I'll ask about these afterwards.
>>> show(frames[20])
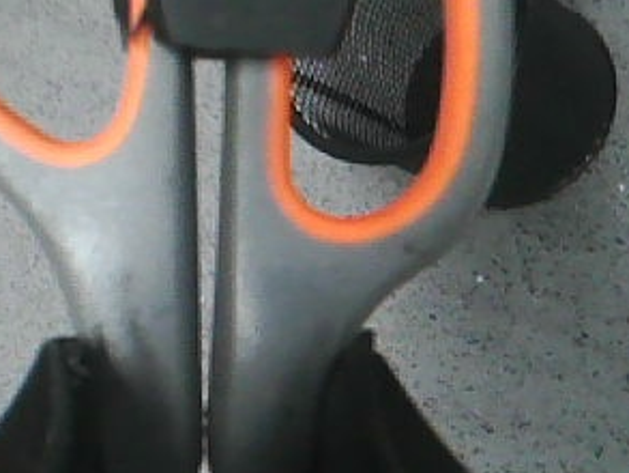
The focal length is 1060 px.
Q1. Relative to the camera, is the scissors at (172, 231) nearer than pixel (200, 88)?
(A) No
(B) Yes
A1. B

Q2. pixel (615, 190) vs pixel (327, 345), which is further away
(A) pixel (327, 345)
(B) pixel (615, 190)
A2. B

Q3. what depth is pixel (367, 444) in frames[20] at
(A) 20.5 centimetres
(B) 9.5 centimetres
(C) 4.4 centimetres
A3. B

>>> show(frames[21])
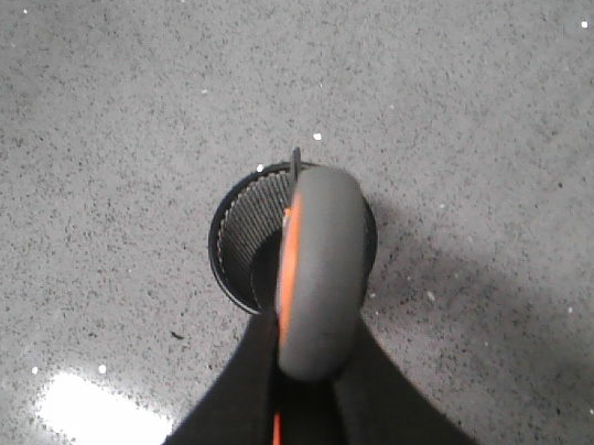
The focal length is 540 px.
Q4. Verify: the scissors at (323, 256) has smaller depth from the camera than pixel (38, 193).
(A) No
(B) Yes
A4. B

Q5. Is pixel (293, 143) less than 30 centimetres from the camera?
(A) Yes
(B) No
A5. B

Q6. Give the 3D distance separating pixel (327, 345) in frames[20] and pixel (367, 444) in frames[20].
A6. 1.6 centimetres

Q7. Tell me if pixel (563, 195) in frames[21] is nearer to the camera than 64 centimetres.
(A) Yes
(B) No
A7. A

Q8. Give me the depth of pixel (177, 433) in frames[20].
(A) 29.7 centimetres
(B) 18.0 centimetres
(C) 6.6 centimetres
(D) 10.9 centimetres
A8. D

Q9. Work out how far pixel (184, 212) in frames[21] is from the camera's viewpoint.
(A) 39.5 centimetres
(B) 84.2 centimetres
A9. A

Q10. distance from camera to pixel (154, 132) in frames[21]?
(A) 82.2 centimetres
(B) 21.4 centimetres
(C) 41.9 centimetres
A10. C

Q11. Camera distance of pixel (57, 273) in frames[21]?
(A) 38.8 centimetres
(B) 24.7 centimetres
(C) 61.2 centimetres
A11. A

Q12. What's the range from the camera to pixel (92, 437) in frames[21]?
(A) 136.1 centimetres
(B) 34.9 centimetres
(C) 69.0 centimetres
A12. B

